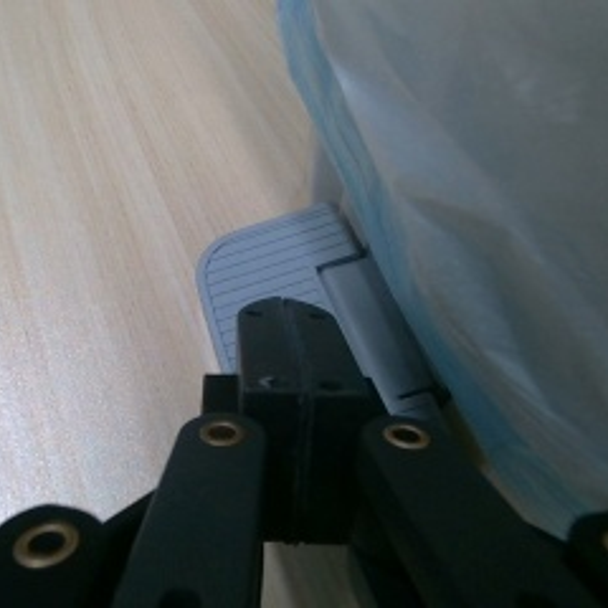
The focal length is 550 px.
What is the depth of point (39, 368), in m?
0.126
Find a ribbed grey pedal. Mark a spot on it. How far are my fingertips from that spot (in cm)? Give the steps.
Where the fingertips would meet: pixel (268, 335), depth ≈ 11.2 cm
Ribbed grey pedal: pixel (259, 262), depth ≈ 11.1 cm
Forward = object depth − fingertip depth = 11.1 − 11.2 = -0.1 cm
Right of the fingertips ≈ -0.2 cm
Down from the fingertips ≈ -1.5 cm
Straight-line distance = √(forward² + right² + down²) = √((-0.1)² + (-0.2)² + (-1.5)²) = 1.5 cm
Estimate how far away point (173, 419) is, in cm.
12.0
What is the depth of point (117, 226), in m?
0.147
